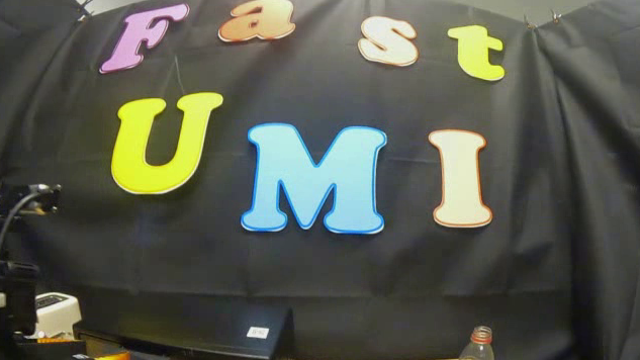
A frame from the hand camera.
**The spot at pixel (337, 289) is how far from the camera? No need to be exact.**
67 cm

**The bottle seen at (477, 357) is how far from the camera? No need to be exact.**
33 cm

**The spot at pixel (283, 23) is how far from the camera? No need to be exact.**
85 cm

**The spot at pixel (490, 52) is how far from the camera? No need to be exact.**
86 cm

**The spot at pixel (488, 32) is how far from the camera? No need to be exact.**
88 cm

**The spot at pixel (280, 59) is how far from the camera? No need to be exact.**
82 cm

